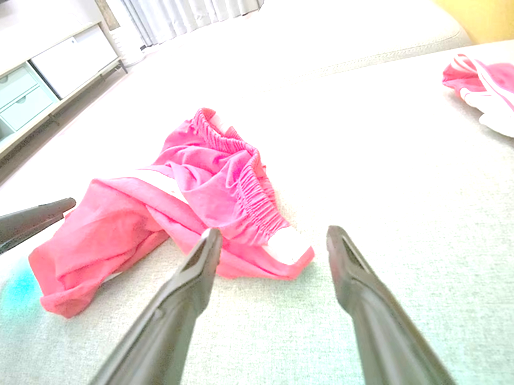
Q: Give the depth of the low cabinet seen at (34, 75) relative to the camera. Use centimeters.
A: 198.3 cm
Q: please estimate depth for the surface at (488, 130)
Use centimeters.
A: 21.7 cm
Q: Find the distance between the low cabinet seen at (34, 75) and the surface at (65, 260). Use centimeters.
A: 246.0 cm
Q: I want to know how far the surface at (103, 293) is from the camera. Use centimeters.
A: 23.3 cm
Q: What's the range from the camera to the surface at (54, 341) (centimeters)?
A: 21.9 cm
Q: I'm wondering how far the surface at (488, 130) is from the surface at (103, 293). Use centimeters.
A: 36.7 cm
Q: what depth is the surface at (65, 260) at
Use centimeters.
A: 21.4 cm
